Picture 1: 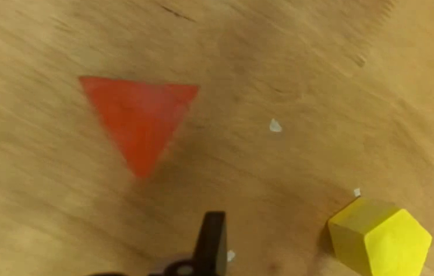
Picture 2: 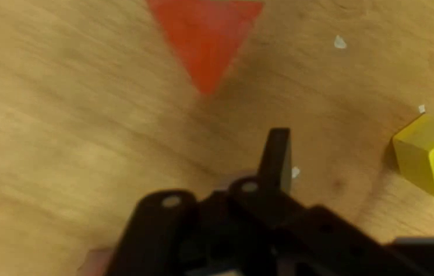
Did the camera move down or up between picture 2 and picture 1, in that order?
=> up
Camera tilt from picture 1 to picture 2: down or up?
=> down
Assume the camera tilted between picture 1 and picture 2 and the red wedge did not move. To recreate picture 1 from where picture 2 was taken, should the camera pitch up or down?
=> up
